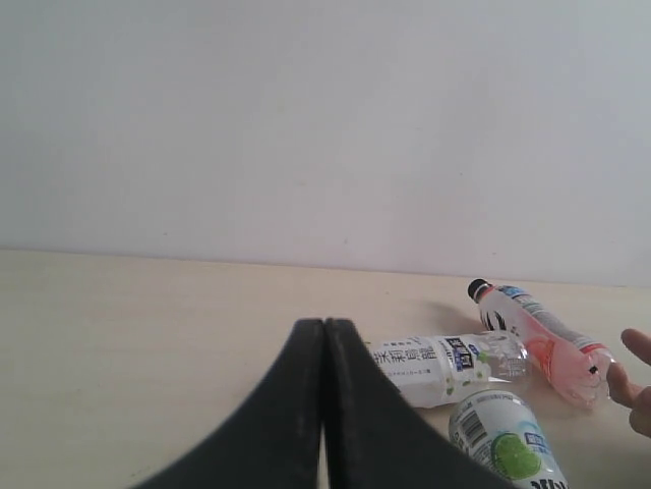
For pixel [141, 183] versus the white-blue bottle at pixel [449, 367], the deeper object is pixel [141, 183].
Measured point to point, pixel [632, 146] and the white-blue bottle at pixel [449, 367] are 530 mm apart.
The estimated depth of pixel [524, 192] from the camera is 758 mm.
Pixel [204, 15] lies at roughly 563 mm from the camera.
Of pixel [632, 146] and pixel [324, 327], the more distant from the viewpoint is pixel [632, 146].
